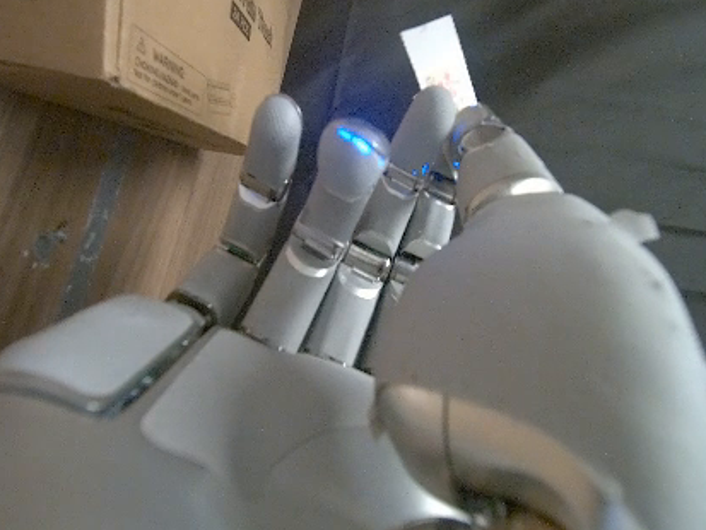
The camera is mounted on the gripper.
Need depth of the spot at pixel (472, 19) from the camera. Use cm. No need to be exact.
60cm

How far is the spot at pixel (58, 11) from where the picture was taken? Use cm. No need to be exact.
12cm

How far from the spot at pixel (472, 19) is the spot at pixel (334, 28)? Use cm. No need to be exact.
22cm

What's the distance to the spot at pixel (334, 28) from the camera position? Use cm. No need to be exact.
62cm

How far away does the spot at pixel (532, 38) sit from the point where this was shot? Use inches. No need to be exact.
23in

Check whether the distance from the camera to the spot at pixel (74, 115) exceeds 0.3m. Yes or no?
no

